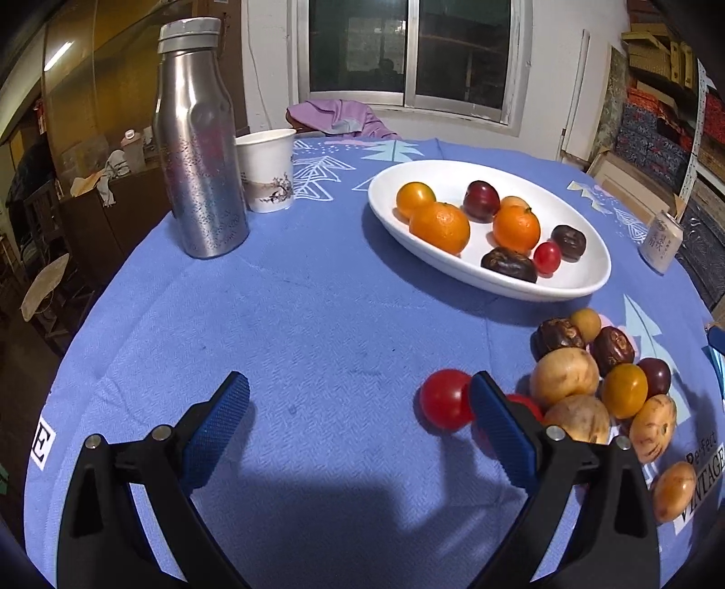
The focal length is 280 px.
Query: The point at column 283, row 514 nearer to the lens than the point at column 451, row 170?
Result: Yes.
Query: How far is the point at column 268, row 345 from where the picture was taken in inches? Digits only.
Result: 6.4
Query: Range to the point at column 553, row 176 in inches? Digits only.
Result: 17.5
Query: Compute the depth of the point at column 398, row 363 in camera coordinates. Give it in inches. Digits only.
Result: 6.2
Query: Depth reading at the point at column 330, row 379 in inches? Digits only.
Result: 5.9
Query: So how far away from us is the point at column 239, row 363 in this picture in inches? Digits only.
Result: 6.0
